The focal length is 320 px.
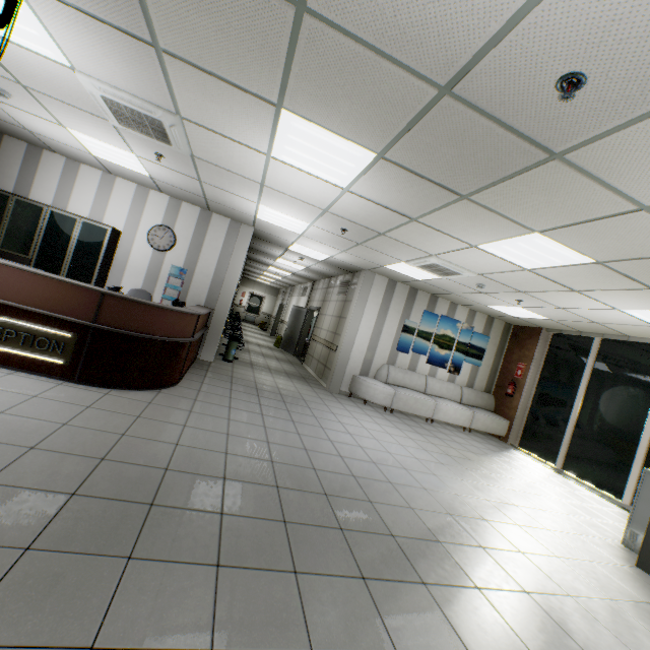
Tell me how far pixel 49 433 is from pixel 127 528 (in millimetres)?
1411

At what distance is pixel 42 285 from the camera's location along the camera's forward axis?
382cm

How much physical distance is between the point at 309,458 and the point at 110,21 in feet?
14.5

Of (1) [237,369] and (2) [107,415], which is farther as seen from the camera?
(1) [237,369]

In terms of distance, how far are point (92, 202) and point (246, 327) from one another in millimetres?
14115

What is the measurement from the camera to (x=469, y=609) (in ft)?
7.44

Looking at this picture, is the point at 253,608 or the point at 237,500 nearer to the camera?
the point at 253,608

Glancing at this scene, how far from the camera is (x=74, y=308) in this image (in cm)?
392

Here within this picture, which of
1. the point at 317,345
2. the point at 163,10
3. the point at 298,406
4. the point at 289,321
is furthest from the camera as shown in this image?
the point at 289,321

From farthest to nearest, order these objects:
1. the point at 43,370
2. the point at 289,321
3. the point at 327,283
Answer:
the point at 289,321, the point at 327,283, the point at 43,370

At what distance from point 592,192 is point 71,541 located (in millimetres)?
4389

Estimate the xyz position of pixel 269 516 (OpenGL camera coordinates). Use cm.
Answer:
(-44, -154, -261)

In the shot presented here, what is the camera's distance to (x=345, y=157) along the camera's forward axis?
331 cm

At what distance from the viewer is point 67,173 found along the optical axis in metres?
6.62

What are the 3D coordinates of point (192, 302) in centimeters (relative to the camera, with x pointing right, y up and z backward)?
(-303, 52, -742)

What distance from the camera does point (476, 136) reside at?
96.2 inches

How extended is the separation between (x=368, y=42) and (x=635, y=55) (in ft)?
4.44

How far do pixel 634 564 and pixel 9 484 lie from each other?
20.3 feet

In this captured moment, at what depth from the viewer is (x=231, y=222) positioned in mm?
7504

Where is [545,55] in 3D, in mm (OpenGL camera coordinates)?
(1158, 1413, -1703)

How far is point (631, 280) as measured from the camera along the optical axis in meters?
4.12

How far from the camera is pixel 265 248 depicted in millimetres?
9805

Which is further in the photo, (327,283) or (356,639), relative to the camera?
(327,283)
